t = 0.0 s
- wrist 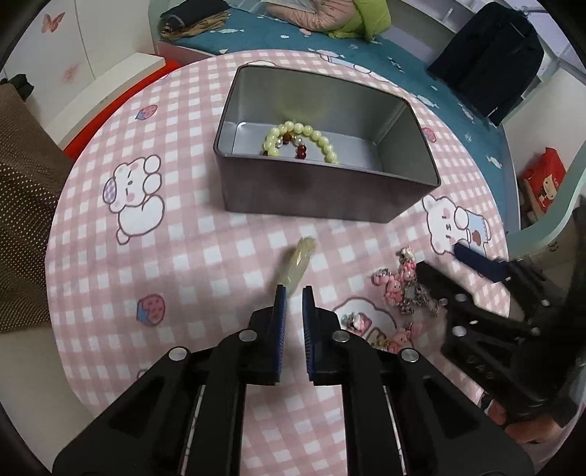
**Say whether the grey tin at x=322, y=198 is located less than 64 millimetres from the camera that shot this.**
no

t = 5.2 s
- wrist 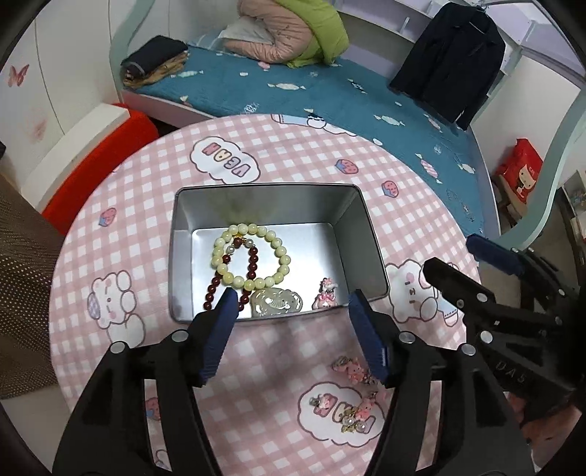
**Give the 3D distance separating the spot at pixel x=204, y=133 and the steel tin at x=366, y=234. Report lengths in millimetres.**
~240 millimetres

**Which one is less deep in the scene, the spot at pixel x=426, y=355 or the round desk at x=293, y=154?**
the spot at pixel x=426, y=355

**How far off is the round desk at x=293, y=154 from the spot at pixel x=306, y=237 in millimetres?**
~117 millimetres

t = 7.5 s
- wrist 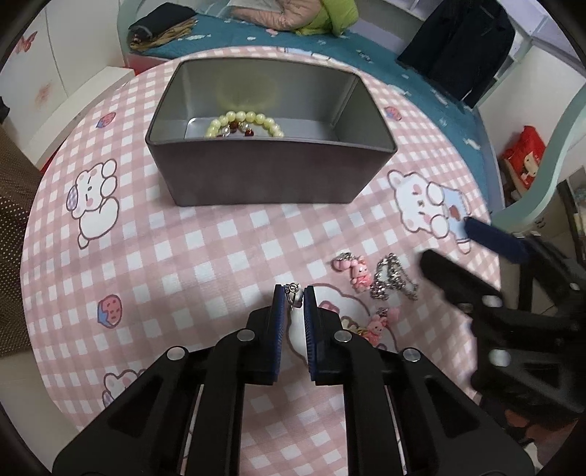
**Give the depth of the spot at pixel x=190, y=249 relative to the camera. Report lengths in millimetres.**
~141 millimetres

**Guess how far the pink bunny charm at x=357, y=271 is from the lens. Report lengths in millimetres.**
~160 millimetres

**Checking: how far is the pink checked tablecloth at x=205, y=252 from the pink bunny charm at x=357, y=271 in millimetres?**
~108 millimetres

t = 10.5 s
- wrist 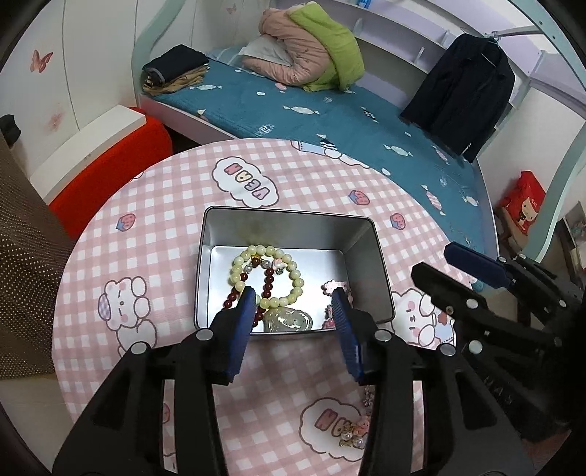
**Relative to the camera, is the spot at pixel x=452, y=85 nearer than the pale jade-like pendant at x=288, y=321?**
no

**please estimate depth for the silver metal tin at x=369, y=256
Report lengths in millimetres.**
~196 millimetres

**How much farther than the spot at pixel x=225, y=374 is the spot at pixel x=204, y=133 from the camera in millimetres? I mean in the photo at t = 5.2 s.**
~104 millimetres

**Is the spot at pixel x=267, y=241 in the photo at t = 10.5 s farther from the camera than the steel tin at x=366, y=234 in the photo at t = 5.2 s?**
yes

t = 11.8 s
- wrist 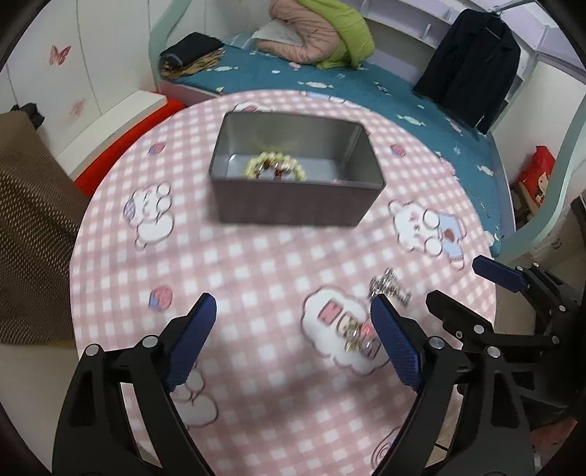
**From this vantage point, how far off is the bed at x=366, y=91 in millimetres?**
~960 millimetres

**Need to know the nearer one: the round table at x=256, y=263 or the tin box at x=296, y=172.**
the round table

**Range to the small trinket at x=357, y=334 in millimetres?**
~182 millimetres

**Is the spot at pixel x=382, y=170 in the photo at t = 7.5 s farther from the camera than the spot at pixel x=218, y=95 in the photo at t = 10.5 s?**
no

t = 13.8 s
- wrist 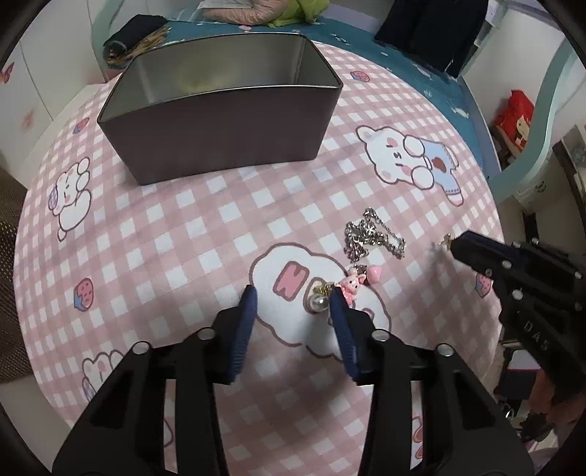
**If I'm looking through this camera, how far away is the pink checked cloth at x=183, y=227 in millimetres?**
~133 millimetres

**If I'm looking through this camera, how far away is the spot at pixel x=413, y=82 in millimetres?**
~780 millimetres

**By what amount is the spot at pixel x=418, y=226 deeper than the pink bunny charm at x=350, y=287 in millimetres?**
~28 millimetres

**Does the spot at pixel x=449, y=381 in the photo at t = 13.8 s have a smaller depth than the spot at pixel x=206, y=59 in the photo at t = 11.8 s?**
yes

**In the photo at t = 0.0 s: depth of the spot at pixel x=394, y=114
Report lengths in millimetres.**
~168 millimetres

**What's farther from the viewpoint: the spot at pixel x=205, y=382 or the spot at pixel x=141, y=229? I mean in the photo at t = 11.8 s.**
the spot at pixel x=141, y=229

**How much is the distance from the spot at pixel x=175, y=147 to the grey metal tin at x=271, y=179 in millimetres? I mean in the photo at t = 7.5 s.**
~61 millimetres

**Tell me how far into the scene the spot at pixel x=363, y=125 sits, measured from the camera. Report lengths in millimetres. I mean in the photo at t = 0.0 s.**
~191 millimetres

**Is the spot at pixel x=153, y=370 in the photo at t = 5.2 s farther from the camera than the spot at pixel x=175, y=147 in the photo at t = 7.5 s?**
no

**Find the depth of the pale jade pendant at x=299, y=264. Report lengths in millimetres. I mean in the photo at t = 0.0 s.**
~148 millimetres

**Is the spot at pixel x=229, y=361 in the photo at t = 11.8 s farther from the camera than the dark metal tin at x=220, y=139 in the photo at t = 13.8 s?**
yes

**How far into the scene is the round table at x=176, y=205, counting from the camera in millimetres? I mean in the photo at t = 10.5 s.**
~231 millimetres

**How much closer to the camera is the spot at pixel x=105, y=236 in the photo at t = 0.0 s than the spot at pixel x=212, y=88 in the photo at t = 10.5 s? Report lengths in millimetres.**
746 millimetres

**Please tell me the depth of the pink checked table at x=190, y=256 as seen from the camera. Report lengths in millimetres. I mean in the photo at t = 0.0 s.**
~149 millimetres

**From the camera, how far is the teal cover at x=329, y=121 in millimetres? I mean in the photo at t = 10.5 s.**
~930 millimetres

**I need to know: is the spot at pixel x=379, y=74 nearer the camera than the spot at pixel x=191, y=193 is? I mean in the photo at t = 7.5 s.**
no

